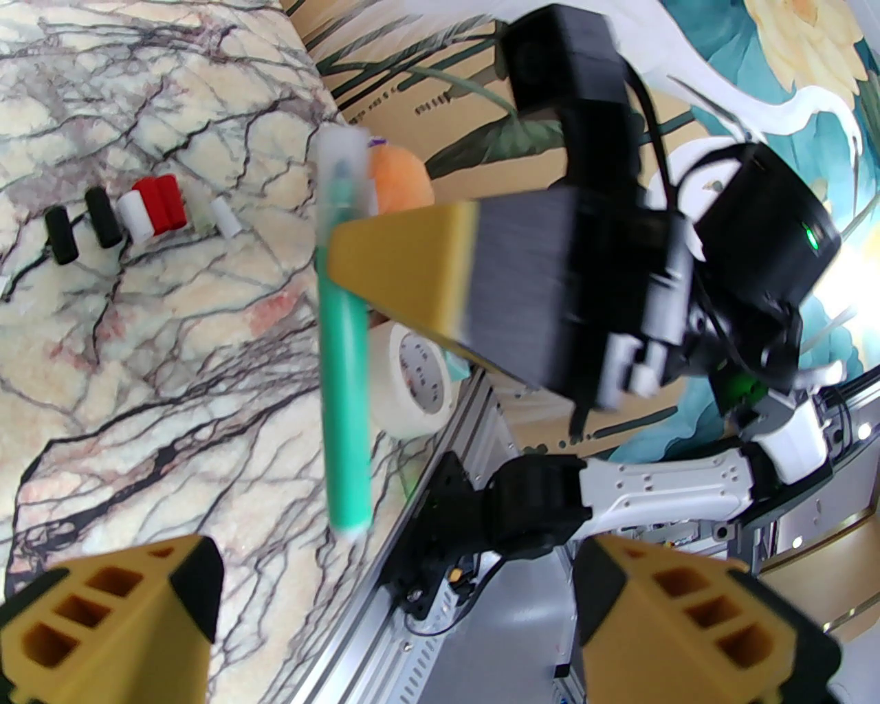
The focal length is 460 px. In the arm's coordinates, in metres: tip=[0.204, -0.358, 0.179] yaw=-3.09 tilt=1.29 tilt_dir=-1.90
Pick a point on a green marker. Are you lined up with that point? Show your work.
Green marker: at (344, 384)
Spot straight below the gripper: (106, 553)
Gap right in the picture ≈ 0.005 m
Gap up in the picture ≈ 0.050 m
Picture right, in the arm's axes = (cos(yaw), sin(yaw)) = (cos(-3.09), sin(-3.09)) = (-0.999, -0.052)
Picture up, in the arm's axes = (-sin(yaw), cos(yaw)) = (0.052, -0.999)
Move = gap right × picture right + gap up × picture up = 0.005 × (-0.999, -0.052) + 0.050 × (0.052, -0.999) = (-0.002, -0.050) m
Target = tip + move = (0.204, -0.358) + (-0.002, -0.050) = (0.202, -0.408) m
Distance to move = √((-0.002)² + (-0.050)²) = 0.050 m
Lined up (within 0.02 m)? 0.050 ≥ 0.02, so no
